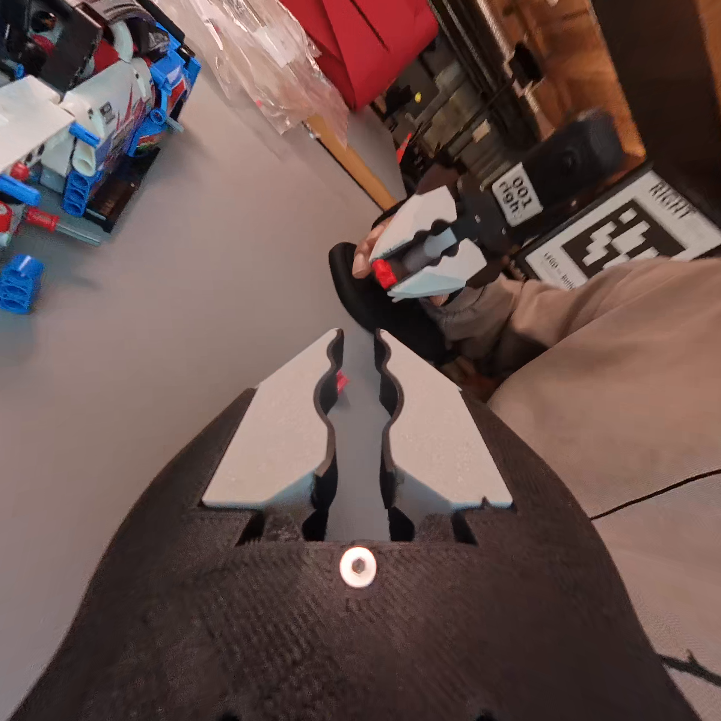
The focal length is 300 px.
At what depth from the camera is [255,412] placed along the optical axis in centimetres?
8.6

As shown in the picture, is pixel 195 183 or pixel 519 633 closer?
pixel 519 633

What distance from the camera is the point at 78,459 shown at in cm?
10.4

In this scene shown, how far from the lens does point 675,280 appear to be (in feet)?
0.871

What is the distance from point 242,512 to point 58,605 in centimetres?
7.6

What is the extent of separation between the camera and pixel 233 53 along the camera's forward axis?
33.8cm

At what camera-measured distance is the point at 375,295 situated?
0.316m

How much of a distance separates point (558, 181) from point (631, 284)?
0.552 feet

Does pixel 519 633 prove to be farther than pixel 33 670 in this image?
No

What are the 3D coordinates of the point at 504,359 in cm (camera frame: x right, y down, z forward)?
(19.8, -0.1, 41.4)

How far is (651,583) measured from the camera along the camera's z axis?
15.8 cm

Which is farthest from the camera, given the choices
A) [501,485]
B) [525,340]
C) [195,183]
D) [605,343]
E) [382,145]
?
[382,145]

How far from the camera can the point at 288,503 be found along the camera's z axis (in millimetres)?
66

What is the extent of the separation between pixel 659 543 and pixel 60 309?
31.3 cm

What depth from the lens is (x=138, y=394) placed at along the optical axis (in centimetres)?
12.8

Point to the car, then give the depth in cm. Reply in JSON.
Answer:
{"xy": [97, 116], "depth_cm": 13.1}

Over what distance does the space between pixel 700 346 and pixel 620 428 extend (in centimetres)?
8.7

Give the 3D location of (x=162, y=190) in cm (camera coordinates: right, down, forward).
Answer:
(-13.1, -11.2, 19.9)
